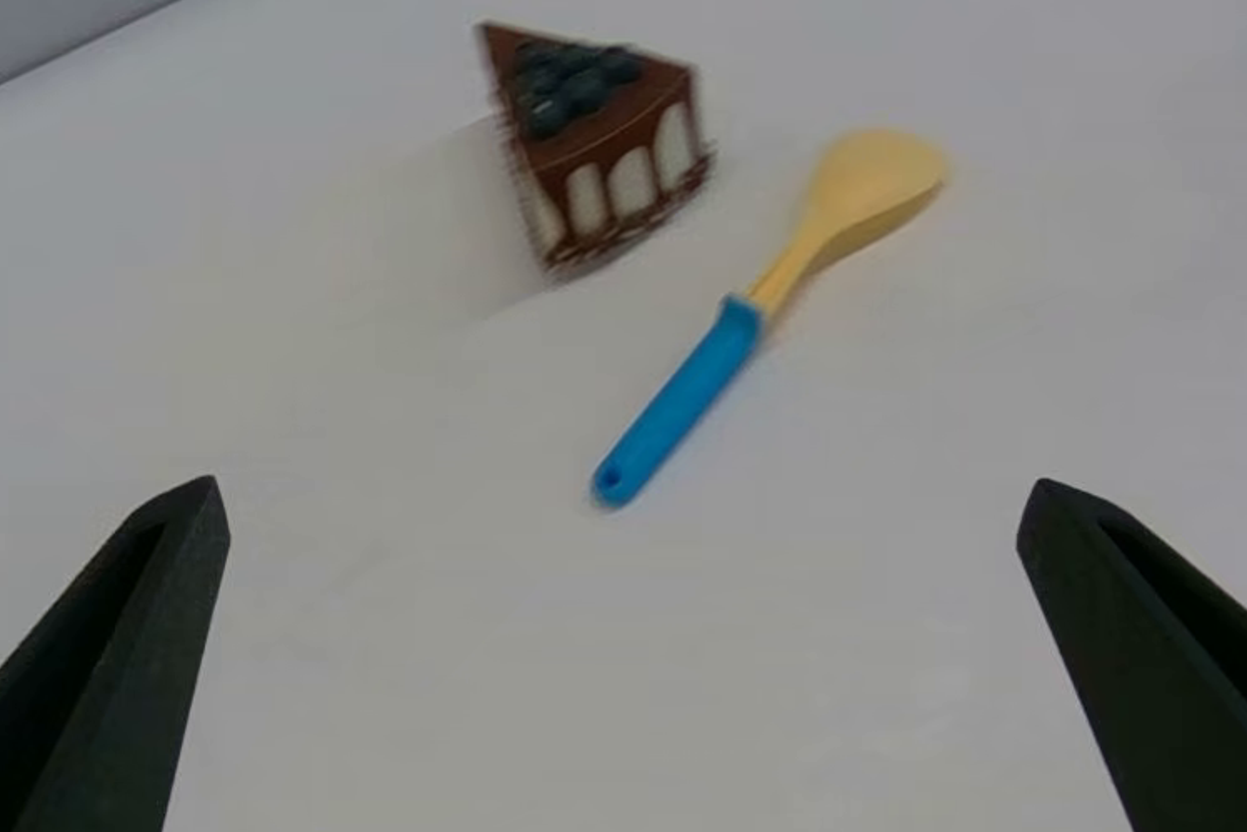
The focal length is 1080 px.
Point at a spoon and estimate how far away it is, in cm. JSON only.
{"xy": [879, 174], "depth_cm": 35.9}
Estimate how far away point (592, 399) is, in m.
0.355
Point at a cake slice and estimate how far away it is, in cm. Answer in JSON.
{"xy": [597, 102], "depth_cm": 34.9}
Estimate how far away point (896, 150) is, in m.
0.362
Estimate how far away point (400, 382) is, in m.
0.373
